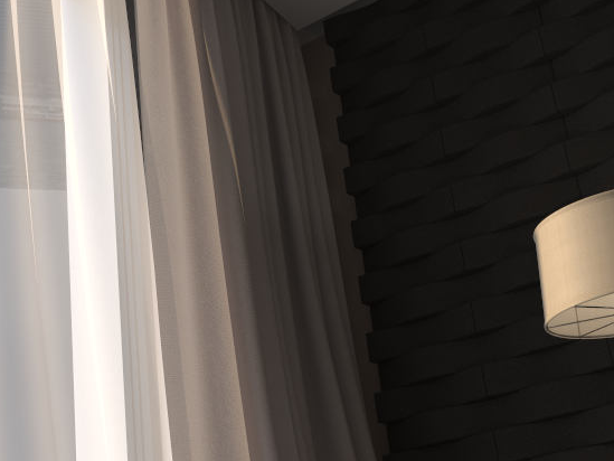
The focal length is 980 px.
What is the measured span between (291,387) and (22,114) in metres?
1.08

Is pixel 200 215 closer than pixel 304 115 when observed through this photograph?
Yes

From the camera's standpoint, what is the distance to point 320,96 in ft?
12.1

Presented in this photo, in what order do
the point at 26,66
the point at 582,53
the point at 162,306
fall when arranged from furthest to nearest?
the point at 582,53 → the point at 162,306 → the point at 26,66

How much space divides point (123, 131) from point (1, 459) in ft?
3.16

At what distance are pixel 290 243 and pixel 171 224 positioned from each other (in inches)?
25.3

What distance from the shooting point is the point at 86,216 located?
2.40 metres

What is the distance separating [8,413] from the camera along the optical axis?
1979 millimetres

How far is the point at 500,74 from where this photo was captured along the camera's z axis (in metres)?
3.13

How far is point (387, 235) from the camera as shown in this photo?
329cm

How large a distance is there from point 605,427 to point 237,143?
4.44 feet

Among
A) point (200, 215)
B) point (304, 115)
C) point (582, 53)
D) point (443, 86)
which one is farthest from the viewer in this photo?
point (304, 115)

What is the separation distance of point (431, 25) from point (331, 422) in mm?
1387

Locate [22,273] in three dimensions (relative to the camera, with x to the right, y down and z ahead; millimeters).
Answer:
(-582, 89, 2068)

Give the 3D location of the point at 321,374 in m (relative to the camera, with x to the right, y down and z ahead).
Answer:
(0.04, 0.43, 2.95)

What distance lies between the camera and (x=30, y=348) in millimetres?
2029

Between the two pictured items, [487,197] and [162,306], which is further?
[487,197]

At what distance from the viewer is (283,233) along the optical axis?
3188 millimetres

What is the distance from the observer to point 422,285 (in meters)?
3.13

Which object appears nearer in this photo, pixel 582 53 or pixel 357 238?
pixel 582 53

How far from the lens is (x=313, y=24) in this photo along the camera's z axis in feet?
12.5

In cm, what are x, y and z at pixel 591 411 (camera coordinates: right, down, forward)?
(80, 51, 271)

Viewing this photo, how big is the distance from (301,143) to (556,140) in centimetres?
91
